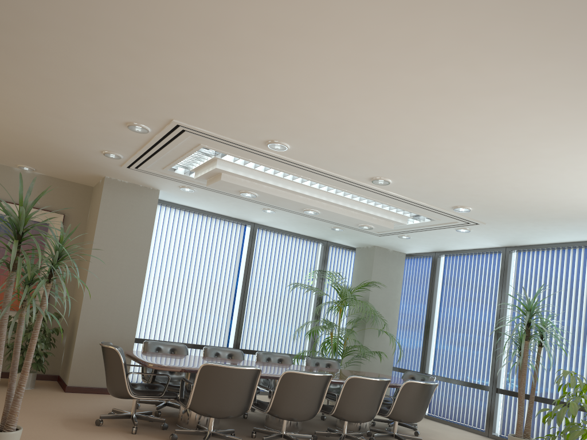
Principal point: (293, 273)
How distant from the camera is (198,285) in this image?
8642mm

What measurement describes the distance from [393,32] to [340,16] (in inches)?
12.7

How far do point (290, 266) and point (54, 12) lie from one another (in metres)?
6.77

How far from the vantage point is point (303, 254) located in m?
9.76

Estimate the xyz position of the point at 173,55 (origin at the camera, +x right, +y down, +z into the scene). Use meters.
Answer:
(-0.83, -1.51, 3.50)

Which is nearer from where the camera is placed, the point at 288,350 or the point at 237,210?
the point at 237,210

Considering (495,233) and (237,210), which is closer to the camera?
(495,233)

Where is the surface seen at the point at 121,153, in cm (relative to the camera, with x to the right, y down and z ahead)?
(-202, -142, 596)

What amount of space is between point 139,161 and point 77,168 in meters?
1.36

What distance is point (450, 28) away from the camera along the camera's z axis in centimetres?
278

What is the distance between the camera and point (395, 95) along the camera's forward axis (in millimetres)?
3636

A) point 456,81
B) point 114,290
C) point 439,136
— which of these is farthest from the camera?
point 114,290

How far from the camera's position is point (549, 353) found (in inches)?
271

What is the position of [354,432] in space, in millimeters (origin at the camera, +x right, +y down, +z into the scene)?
(827, 2149, 6850)

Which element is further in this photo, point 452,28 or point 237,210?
point 237,210

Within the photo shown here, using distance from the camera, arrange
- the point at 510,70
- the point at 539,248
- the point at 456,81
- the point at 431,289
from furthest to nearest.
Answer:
the point at 431,289
the point at 539,248
the point at 456,81
the point at 510,70

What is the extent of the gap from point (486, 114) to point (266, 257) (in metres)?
6.05

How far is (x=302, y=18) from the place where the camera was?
287 cm

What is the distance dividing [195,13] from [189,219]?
5.77 m

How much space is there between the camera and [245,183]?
599 centimetres

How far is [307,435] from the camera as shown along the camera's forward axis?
5.70 meters

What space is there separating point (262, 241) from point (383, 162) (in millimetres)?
4524

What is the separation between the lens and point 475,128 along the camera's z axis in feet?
13.1
